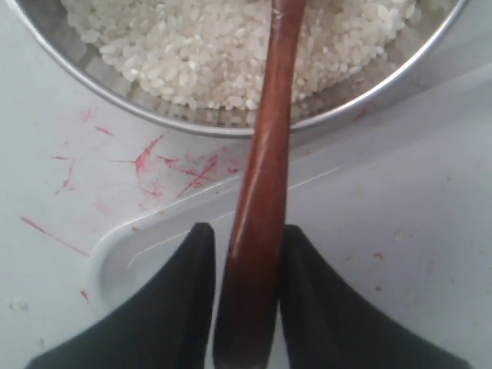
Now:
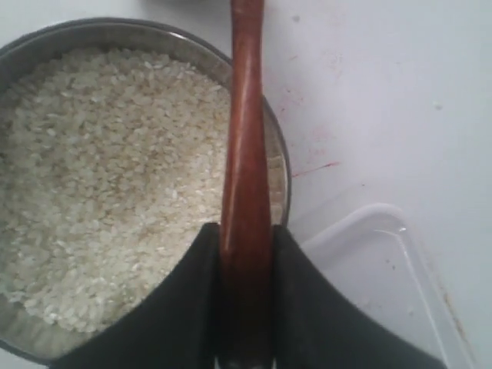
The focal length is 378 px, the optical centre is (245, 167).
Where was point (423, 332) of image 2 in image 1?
out of view
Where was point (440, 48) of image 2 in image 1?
out of view
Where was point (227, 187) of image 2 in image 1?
moved
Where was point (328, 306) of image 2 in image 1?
on the gripper
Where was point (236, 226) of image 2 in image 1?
moved
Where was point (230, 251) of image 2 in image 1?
on the gripper
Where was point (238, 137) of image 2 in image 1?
moved
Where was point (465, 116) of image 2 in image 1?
out of view
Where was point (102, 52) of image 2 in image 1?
out of view
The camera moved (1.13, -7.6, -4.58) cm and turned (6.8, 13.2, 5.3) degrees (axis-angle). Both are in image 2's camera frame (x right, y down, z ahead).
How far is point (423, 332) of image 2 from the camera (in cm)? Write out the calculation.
Same point in image 1: out of view, so can't triangulate
Estimated depth ≈ 25.8 cm
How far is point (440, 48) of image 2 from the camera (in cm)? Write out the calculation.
Same point in image 1: out of view, so can't triangulate
Estimated depth ≈ 26.3 cm
